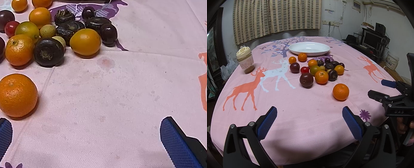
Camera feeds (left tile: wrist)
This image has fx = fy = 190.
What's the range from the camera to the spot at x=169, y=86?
approximately 8.5 inches
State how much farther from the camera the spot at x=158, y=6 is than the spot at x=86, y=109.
approximately 6.7 inches
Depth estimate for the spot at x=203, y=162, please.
approximately 2.7 inches
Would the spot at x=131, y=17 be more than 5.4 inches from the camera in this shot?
yes
